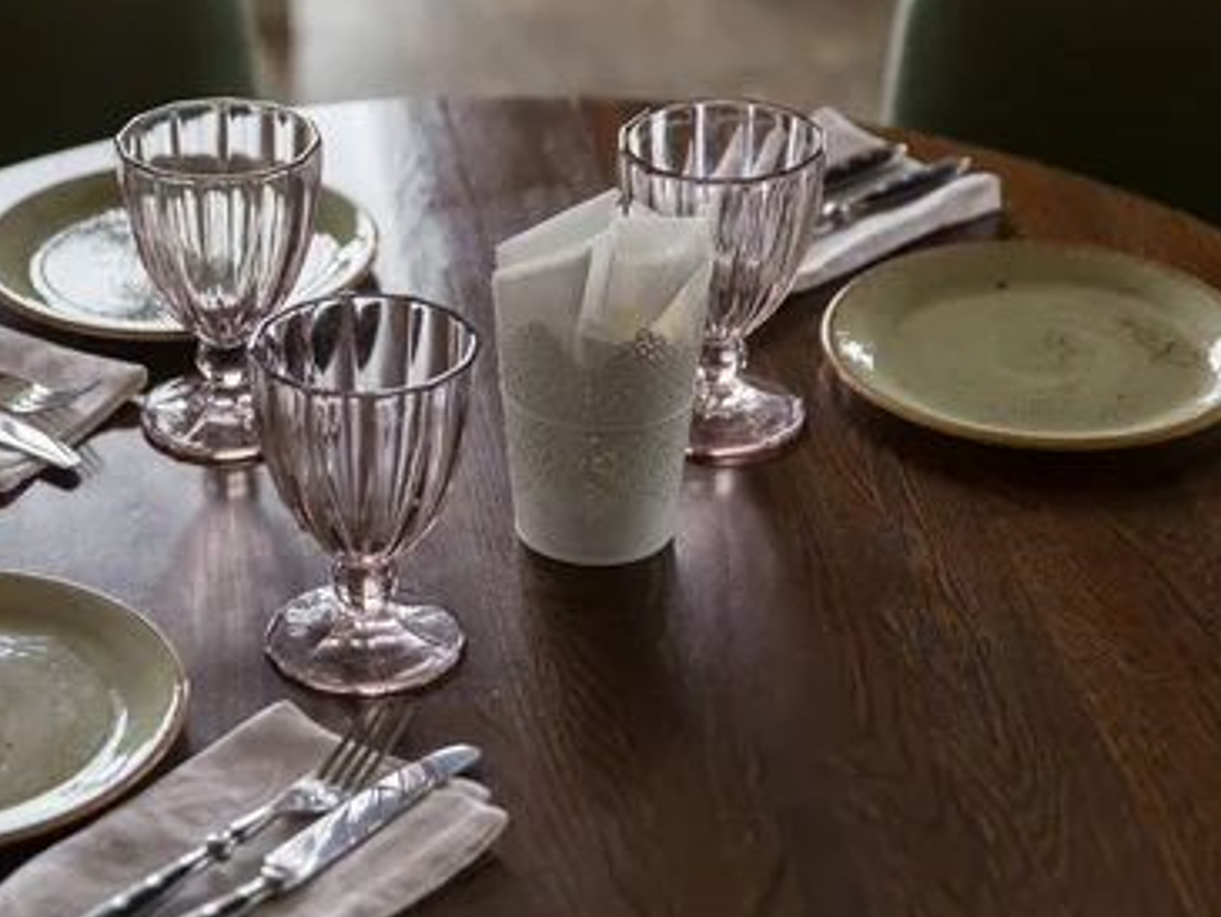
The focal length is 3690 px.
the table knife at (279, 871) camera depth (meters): 1.4
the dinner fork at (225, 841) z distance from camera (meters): 1.4
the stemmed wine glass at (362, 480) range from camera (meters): 1.4
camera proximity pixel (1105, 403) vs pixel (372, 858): pixel (372, 858)
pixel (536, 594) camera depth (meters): 1.5
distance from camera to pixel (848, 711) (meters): 1.5
